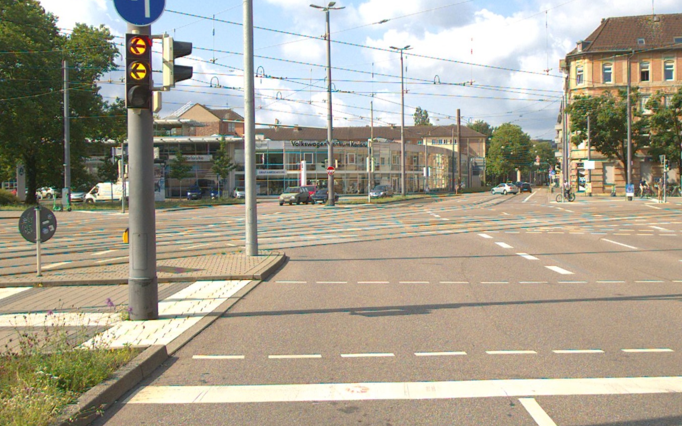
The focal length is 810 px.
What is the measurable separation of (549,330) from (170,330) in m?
4.12

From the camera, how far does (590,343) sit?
8.20 meters

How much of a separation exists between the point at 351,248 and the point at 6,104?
2050 inches

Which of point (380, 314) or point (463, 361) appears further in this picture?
point (380, 314)

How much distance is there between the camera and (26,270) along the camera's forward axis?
1567 centimetres

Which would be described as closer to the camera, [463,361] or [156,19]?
[463,361]

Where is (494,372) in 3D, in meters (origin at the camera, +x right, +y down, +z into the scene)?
(1.30, 1.29, 6.90)

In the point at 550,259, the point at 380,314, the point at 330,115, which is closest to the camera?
the point at 380,314

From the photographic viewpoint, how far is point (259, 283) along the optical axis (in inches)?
514

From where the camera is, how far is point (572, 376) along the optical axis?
267 inches

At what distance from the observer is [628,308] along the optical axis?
421 inches

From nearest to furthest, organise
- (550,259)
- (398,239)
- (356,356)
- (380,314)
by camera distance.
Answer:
(356,356), (380,314), (550,259), (398,239)

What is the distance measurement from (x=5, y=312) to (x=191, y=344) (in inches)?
148

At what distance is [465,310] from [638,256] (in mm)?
10044

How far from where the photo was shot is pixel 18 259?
59.6 ft

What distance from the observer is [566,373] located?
22.6 feet

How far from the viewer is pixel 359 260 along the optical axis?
17382mm

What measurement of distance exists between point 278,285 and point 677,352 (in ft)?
21.9

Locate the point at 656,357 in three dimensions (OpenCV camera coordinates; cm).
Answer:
(295, 129, 758)

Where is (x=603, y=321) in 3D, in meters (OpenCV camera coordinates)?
(3.10, 1.22, 9.53)

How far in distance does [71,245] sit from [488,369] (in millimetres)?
18003

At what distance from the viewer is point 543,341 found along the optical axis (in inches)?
325

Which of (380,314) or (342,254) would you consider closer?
(380,314)
